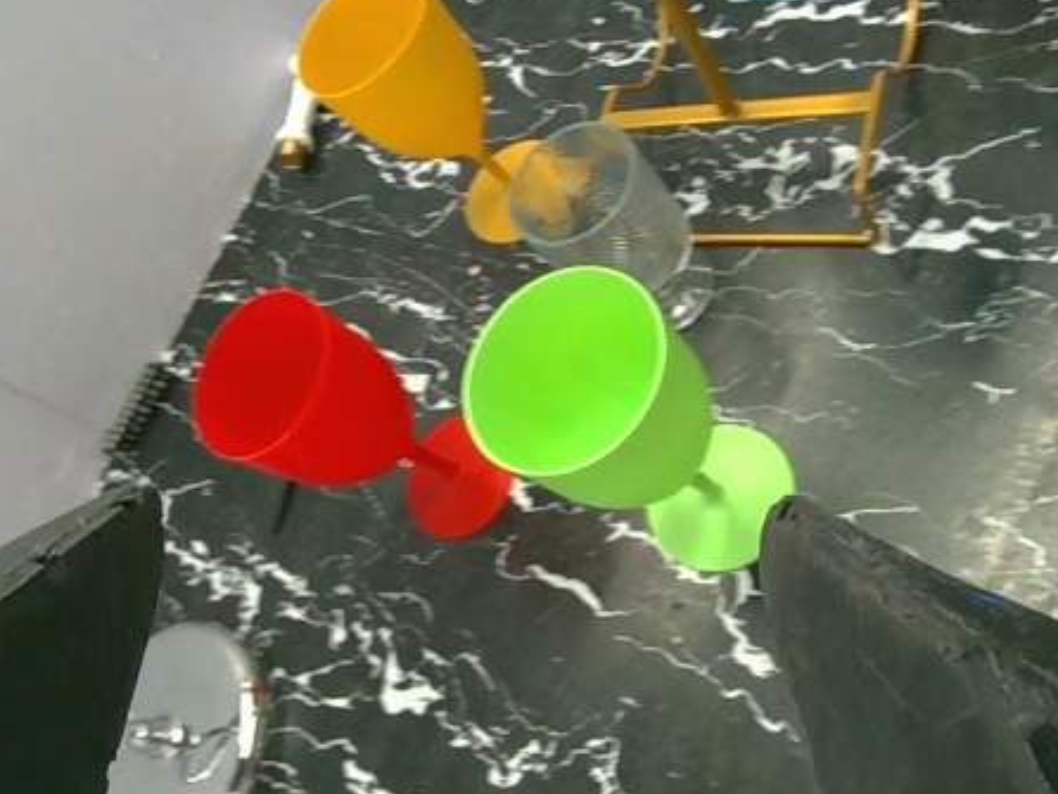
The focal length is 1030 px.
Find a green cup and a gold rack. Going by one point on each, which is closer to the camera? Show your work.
Green cup: at (584, 380), depth ≈ 43.1 cm
Gold rack: at (857, 103), depth ≈ 54.2 cm
Comparison: 43.1 < 54.2
Closer to the camera: green cup
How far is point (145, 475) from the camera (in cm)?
75.4
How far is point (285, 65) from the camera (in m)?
0.82
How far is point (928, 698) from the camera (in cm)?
9.4
